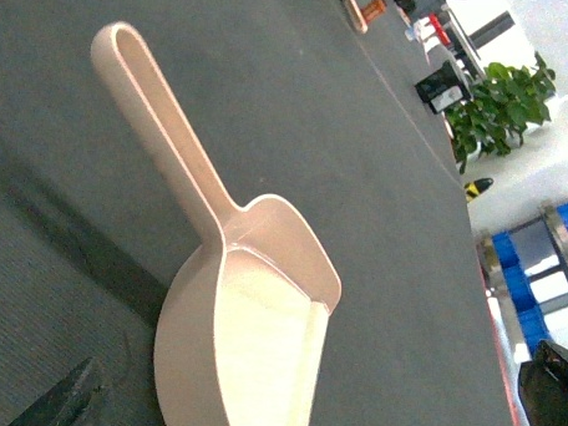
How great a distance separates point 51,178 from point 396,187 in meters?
0.72

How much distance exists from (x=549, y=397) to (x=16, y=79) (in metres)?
0.33

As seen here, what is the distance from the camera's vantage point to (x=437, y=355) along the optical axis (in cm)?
69.1

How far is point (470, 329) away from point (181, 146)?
0.75 m

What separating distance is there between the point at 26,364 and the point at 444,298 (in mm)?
730

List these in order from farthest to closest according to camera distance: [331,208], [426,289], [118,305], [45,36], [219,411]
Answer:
1. [426,289]
2. [331,208]
3. [45,36]
4. [118,305]
5. [219,411]

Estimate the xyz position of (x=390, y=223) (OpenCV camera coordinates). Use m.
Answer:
(0.169, 0.018, 0.800)

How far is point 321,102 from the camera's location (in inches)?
31.95

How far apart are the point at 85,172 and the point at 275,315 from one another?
188 millimetres

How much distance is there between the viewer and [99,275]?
0.943 ft

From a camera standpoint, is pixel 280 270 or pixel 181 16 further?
pixel 181 16

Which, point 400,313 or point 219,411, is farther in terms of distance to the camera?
point 400,313

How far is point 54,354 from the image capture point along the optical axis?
24.3 centimetres

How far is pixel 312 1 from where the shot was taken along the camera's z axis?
3.587 feet

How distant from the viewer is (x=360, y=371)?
491mm

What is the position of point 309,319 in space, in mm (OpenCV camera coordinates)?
(23, 96, 448)

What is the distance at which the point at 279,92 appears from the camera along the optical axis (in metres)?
0.68

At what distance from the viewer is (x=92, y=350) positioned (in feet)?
0.86

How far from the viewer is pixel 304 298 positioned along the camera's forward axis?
1.509 ft

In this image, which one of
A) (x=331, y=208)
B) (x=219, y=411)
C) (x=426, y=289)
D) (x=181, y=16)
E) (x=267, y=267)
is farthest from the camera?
(x=426, y=289)

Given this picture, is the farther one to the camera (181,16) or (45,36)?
(181,16)

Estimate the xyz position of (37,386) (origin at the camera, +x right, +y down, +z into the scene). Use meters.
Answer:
(-0.116, 0.082, 0.229)

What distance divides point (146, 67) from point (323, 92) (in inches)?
24.06
